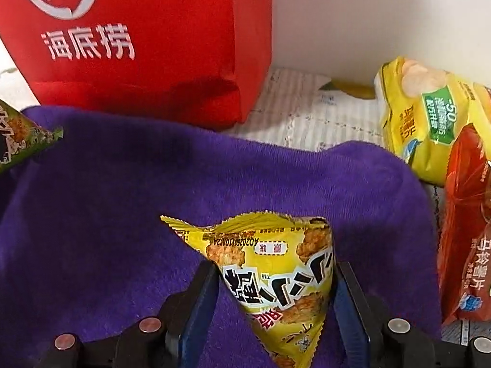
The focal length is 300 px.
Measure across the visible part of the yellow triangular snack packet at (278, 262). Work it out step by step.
True span ≈ 4.1 cm
Edge pixels: (234, 297), (329, 223)
Span in the image = √((329 − 234)² + (297 − 223)²) = 120 px
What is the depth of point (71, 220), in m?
0.176
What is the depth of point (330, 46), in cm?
25.5
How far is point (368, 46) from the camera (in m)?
0.247
